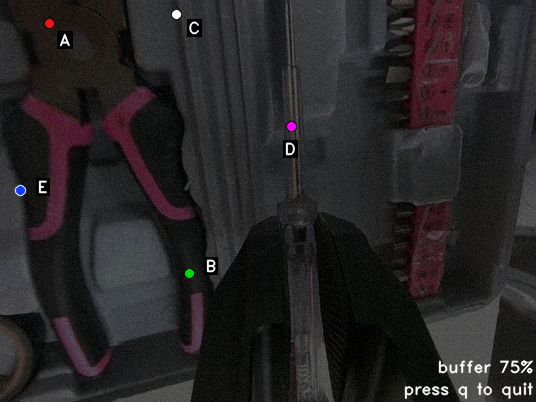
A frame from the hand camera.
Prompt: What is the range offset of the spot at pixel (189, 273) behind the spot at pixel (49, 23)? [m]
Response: Approximately 0.031 m

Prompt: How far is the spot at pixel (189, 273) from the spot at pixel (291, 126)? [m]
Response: Approximately 0.064 m

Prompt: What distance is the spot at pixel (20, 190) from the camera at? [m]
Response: Approximately 0.097 m

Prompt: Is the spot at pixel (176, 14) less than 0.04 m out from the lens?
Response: No

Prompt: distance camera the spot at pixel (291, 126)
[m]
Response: Approximately 0.100 m

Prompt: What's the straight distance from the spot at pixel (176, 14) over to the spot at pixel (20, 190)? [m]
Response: Approximately 0.069 m

